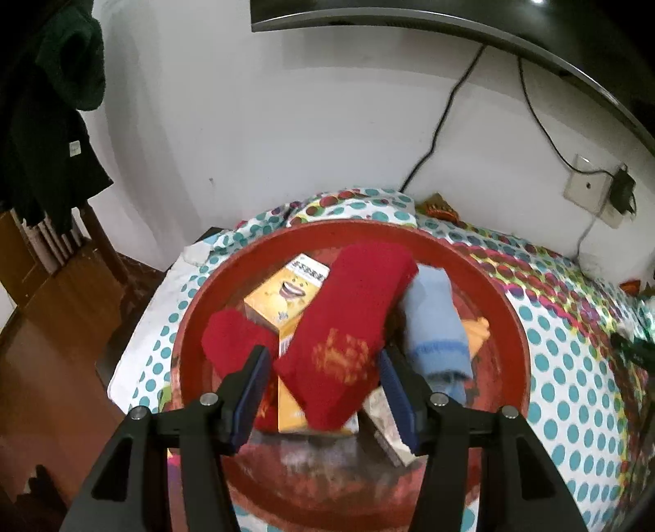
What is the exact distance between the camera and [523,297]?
0.266 meters

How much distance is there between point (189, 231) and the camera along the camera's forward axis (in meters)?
0.740

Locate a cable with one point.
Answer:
[442, 119]

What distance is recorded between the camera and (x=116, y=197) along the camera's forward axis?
0.799 metres

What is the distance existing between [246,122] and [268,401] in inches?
19.37

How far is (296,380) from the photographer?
5.16 inches

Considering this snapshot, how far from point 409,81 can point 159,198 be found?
2.614 feet

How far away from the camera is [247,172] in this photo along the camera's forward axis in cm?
50.4

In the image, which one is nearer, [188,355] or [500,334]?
[188,355]

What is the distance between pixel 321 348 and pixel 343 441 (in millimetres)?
102

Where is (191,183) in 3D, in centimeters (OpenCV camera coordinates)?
(-36.3, -27.1, 58.5)

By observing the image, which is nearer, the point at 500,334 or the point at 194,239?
the point at 500,334

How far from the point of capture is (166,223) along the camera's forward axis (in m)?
0.765

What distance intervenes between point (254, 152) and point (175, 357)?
437 mm

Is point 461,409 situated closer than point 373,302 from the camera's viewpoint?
Yes

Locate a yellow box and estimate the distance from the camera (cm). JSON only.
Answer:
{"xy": [283, 295], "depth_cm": 23.9}

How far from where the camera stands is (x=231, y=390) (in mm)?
82

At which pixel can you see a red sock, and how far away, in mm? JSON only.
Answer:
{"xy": [348, 332], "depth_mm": 128}

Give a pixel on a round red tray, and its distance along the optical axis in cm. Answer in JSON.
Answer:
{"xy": [511, 323], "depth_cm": 20.1}

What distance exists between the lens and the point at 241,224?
0.608 meters

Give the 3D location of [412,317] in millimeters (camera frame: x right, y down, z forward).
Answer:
(56, 23, 150)

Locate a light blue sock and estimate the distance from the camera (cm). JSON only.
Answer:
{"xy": [433, 327], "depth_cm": 14.3}
